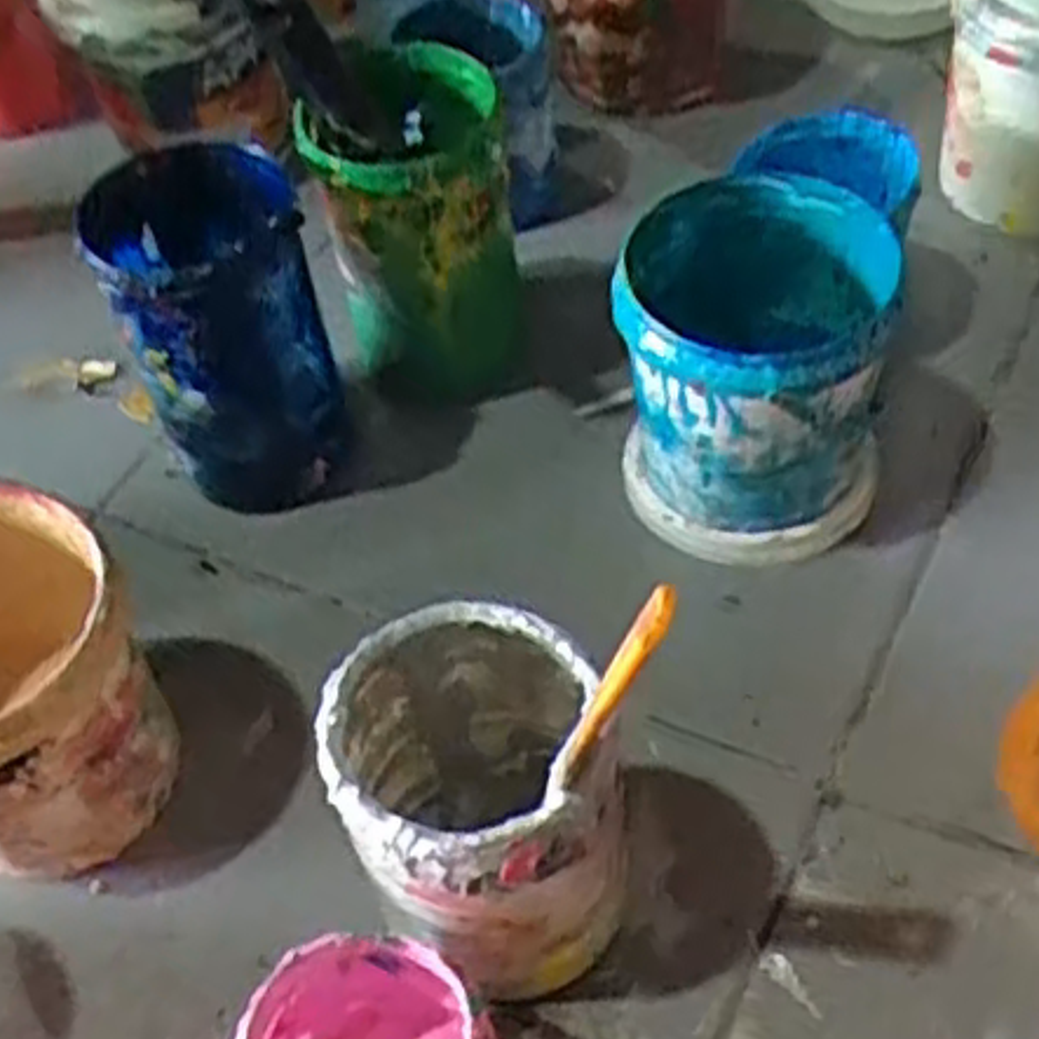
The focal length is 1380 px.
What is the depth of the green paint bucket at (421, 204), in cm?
68.2
